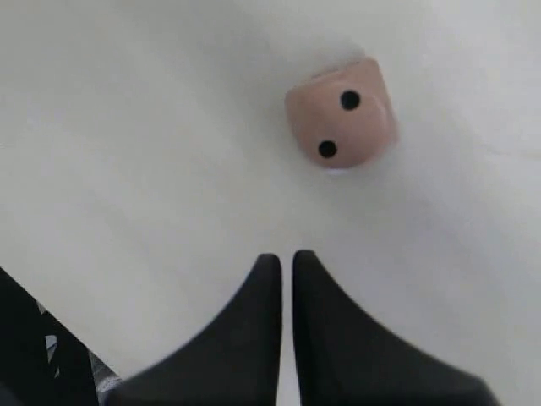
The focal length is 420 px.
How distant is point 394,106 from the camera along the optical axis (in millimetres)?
146

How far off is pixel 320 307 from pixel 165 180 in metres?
0.109

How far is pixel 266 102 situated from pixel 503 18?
0.262 ft

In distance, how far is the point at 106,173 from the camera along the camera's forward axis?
0.582ft

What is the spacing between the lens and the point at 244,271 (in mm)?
186

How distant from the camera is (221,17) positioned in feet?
0.474

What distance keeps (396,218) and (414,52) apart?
0.062 meters

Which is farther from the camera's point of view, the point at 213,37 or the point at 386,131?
the point at 213,37

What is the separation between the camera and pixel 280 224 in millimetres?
173

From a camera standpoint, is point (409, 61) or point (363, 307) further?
point (363, 307)

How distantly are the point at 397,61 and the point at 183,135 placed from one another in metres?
0.084

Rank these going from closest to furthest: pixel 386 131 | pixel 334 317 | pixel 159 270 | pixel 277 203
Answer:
pixel 334 317
pixel 386 131
pixel 277 203
pixel 159 270

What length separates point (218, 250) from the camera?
18.4 cm

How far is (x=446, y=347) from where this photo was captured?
18.2cm

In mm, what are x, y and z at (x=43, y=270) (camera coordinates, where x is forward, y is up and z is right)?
(204, -41, -110)

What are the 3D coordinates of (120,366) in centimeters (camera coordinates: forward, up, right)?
(22.2, -9.5, -7.9)

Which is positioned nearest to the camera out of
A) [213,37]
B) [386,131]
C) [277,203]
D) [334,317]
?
[334,317]

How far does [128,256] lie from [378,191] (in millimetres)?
116

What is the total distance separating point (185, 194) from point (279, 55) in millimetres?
69

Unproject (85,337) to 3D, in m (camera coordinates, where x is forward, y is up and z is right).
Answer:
(0.217, -0.078, -0.095)

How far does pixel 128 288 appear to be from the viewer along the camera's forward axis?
0.200m

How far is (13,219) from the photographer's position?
195mm

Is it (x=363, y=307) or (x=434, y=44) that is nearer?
(x=434, y=44)
